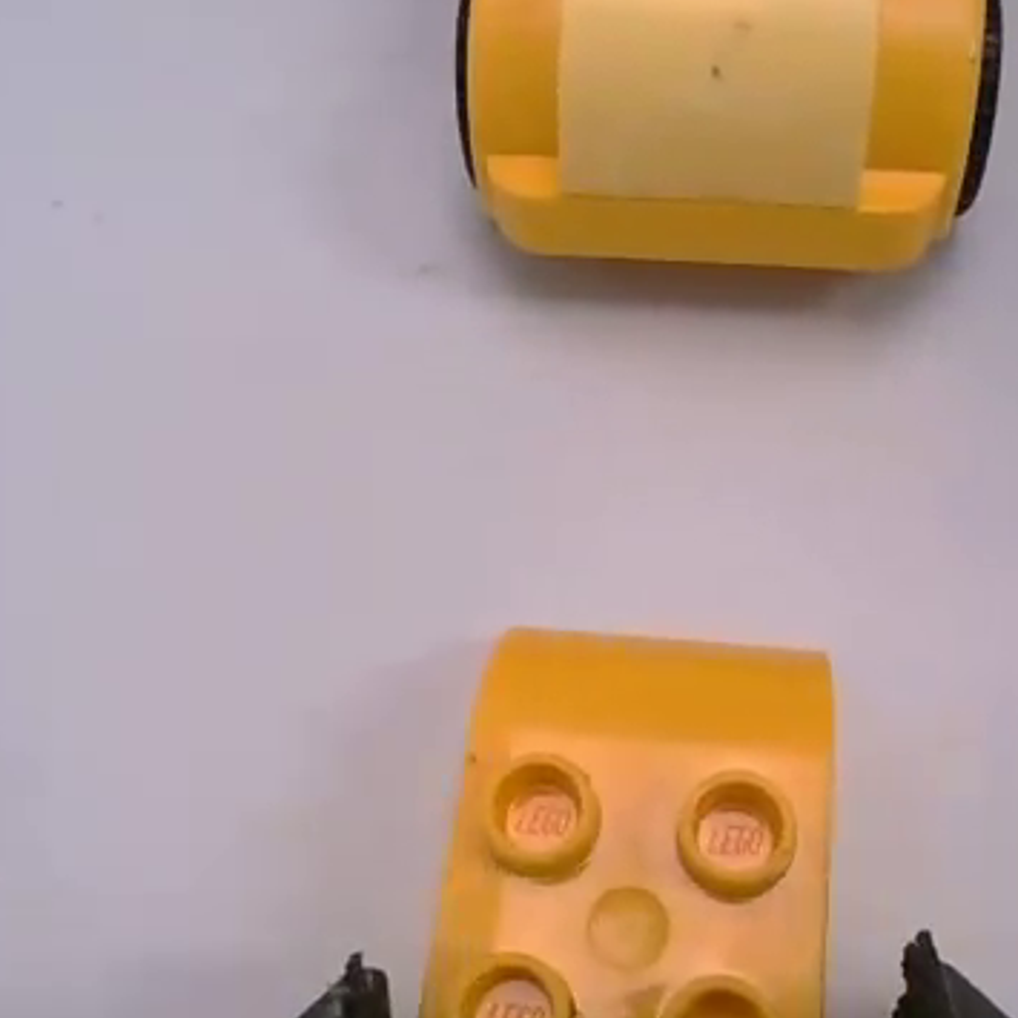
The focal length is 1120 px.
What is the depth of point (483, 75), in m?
0.121
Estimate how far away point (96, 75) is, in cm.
16.4
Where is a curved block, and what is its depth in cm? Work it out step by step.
Location: (626, 930)
Edge pixels: (427, 964), (820, 979)
Apparent size = √((820 − 427)² + (979 − 964)²) = 393 px
Physical size ≈ 3.0 cm
Distance = focal length × physical size / apparent size = 1120 × 3.0 / 393 = 8.5 cm
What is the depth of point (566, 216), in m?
0.126
